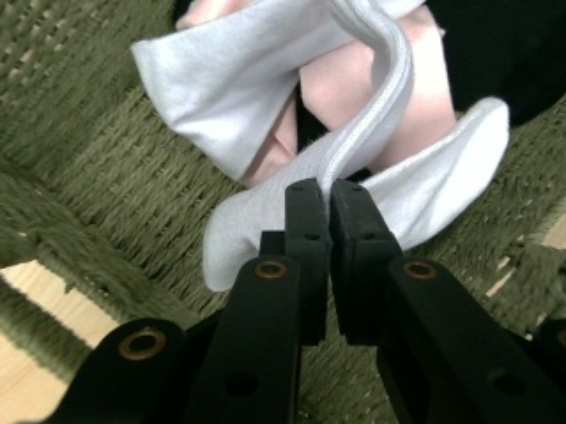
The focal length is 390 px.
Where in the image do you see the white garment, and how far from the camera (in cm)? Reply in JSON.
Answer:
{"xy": [276, 71], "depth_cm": 18.8}

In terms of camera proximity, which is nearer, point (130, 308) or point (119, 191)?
point (130, 308)

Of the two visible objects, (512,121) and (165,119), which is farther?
(512,121)

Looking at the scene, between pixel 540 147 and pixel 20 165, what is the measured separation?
0.31 meters

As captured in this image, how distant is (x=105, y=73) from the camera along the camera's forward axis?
23.1cm

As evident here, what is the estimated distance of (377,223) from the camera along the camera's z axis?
9.1 centimetres

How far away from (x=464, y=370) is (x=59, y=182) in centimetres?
24.5

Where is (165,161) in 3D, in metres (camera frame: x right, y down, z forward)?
(-0.071, -0.030, 0.234)

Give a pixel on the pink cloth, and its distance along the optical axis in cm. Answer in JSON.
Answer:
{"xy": [347, 87], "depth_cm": 18.6}

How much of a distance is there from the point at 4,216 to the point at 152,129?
0.09m

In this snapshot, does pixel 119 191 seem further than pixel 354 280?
Yes

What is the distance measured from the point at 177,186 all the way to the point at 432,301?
0.19 m

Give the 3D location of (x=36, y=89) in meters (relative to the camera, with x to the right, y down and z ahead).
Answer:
(-0.145, -0.072, 0.229)

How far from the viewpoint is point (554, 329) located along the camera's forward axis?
0.199 feet

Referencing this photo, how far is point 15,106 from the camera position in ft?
0.74

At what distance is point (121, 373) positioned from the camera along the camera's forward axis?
0.181 ft

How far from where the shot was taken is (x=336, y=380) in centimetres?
23.4

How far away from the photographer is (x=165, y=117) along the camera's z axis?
18.9 cm

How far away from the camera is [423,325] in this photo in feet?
0.20
